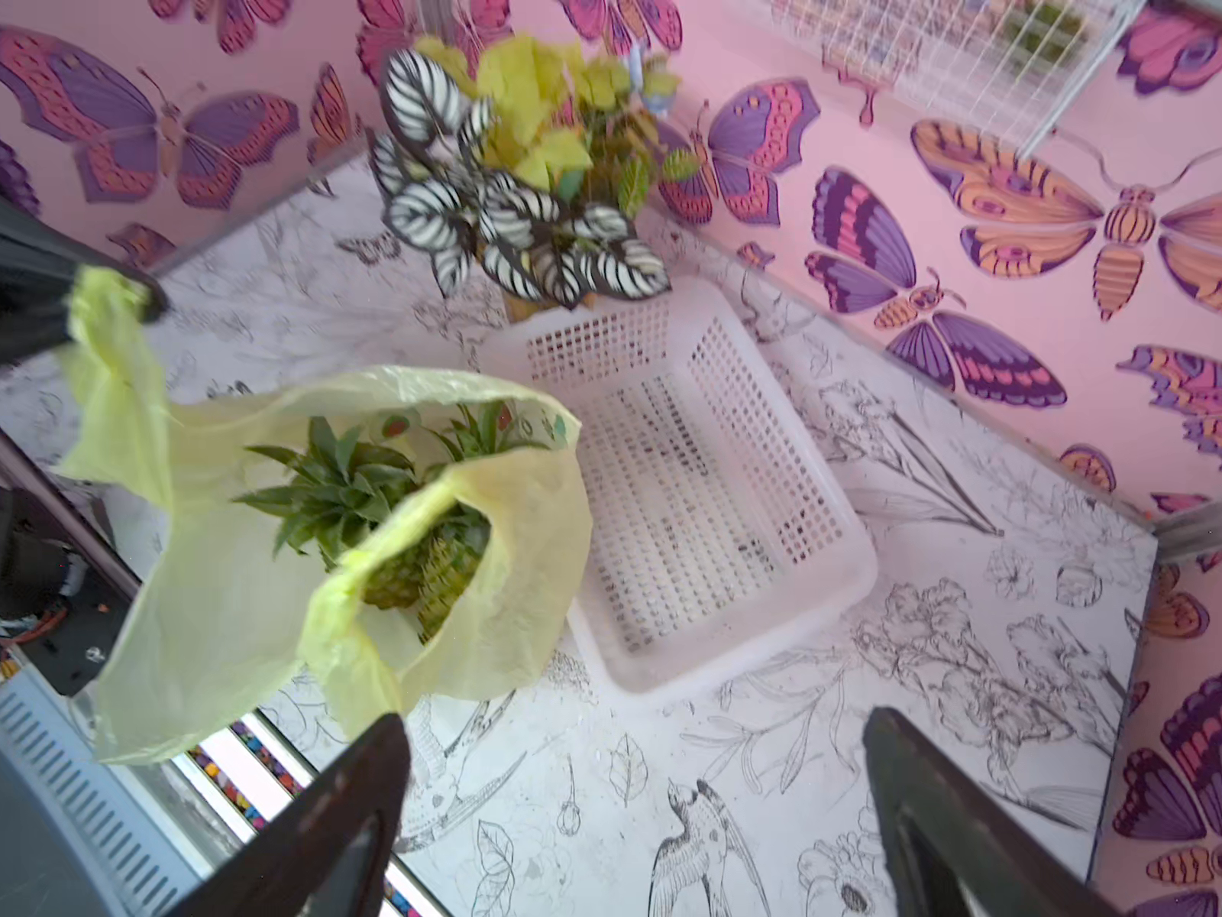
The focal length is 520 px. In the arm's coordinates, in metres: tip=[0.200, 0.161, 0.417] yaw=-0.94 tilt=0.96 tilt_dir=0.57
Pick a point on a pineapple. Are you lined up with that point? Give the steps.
Pineapple: at (350, 482)
Where the gripper would land if it went straight down: (598, 746)
Error right in the image ≈ -0.172 m
Error up in the image ≈ 0.141 m
Image right, in the arm's axes = (cos(yaw), sin(yaw)) = (cos(-0.94), sin(-0.94)) = (0.590, -0.808)
Image up, in the arm's axes = (-sin(yaw), cos(yaw)) = (0.808, 0.590)
Move = error right × image right + error up × image up = -0.172 × (0.590, -0.808) + 0.141 × (0.808, 0.590) = (0.012, 0.222) m
Goal = tip + move = (0.200, 0.161) + (0.012, 0.222) = (0.212, 0.383) m
Length of the move = √(0.012² + 0.222²) = 0.222 m
Lined up (within 0.02 m)? 0.222 ≥ 0.02, so no
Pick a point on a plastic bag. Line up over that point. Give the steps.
Plastic bag: at (162, 444)
Where the gripper would land if it went straight down: (598, 746)
Error right in the image ≈ -0.199 m
Error up in the image ≈ 0.106 m
Image right, in the arm's axes = (cos(yaw), sin(yaw)) = (cos(-0.94), sin(-0.94)) = (0.590, -0.808)
Image up, in the arm's axes = (-sin(yaw), cos(yaw)) = (0.808, 0.590)
Move = error right × image right + error up × image up = -0.199 × (0.590, -0.808) + 0.106 × (0.808, 0.590) = (-0.032, 0.223) m
Goal = tip + move = (0.200, 0.161) + (-0.032, 0.223) = (0.168, 0.384) m
Length of the move = √((-0.032)² + 0.223²) = 0.225 m
Lined up already (within 0.02 m)? 0.225 ≥ 0.02, so no
